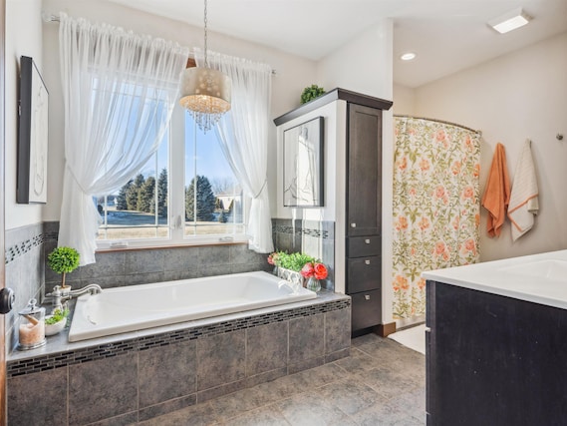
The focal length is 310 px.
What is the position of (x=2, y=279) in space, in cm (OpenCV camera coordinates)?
(-75, 18, 82)

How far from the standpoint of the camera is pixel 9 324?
1613 millimetres

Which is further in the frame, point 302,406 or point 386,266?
point 386,266

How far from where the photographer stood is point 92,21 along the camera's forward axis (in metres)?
2.54

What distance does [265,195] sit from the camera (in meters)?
3.23

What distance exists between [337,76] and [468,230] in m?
2.24

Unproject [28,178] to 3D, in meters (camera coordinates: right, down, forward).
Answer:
(-1.55, -0.21, 1.86)

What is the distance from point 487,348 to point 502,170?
115 inches

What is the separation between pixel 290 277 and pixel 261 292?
346mm

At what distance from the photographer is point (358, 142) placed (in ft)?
8.89

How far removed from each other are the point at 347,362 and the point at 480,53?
11.5ft

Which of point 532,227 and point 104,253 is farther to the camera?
point 532,227

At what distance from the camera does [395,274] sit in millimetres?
2971

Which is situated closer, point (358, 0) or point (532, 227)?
point (358, 0)

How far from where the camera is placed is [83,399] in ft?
5.20

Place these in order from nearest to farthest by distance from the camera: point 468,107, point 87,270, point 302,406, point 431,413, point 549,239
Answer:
point 431,413 → point 302,406 → point 87,270 → point 549,239 → point 468,107

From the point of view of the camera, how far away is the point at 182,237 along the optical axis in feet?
9.80

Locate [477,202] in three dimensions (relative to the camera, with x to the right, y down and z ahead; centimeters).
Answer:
(222, -12, 349)

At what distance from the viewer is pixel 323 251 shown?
2787mm

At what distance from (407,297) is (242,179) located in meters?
2.01

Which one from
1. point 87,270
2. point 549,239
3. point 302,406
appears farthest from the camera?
point 549,239

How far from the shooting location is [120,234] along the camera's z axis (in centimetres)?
274

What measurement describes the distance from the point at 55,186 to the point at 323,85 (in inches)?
113
